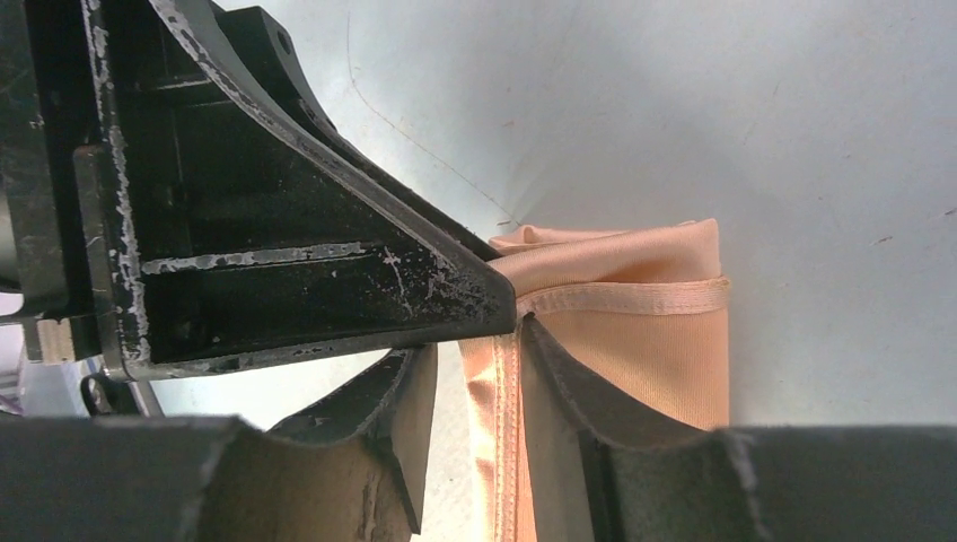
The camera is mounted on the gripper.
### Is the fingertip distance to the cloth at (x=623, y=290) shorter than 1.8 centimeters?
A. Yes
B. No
B

